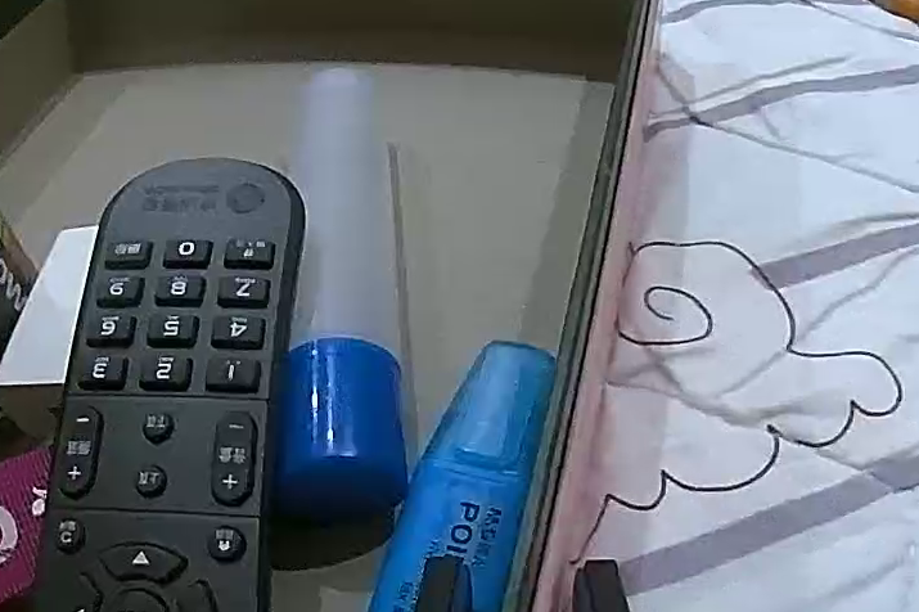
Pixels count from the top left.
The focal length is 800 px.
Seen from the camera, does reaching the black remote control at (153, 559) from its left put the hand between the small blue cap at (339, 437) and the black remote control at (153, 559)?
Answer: no
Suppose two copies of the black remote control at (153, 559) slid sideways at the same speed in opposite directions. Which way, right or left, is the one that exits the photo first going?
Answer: left
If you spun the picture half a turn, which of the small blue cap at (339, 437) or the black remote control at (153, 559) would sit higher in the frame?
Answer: the black remote control
